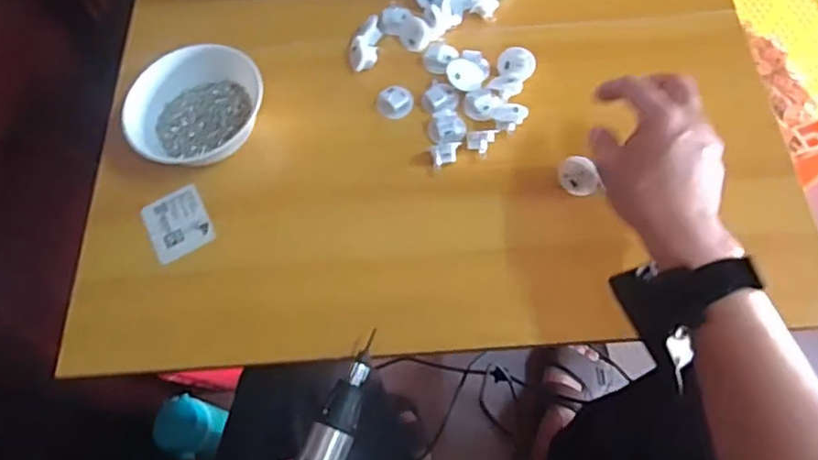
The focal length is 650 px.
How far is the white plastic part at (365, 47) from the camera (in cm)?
63.0
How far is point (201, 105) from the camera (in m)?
0.550
